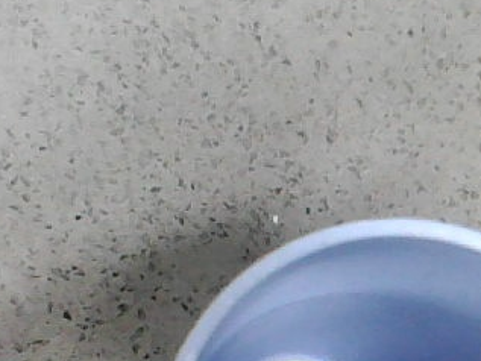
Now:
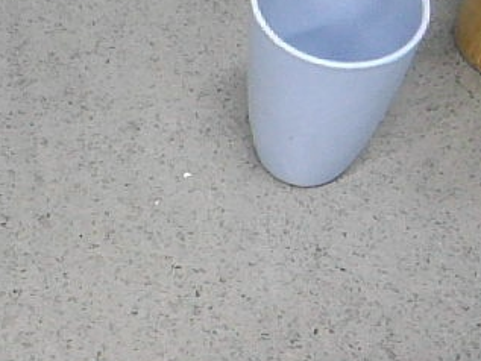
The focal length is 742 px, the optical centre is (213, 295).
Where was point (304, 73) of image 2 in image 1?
out of view
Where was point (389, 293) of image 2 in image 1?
out of view
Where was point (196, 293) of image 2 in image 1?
out of view
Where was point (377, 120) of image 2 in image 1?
out of view
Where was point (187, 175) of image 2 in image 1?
out of view
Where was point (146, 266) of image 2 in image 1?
out of view
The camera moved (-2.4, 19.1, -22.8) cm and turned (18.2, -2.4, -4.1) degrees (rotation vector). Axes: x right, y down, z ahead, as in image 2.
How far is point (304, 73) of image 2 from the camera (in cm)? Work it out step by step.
Match in image 1: out of view, so can't triangulate
Depth ~ 31.5 cm
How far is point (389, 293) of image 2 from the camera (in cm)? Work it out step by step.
Match in image 1: out of view, so can't triangulate
Depth ~ 38.0 cm
